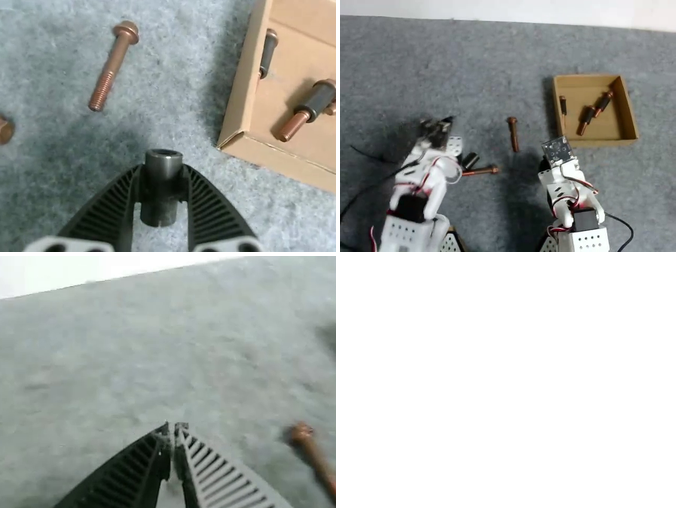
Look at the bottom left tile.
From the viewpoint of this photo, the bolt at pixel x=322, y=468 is 23.0 centimeters away.
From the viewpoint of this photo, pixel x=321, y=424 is 26.1 centimeters away.
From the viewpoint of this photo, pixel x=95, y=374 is 32.6 centimeters away.
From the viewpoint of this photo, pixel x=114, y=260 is 43.4 centimeters away.
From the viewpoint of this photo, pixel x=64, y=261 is 42.4 centimeters away.
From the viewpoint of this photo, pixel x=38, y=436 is 28.3 centimeters away.
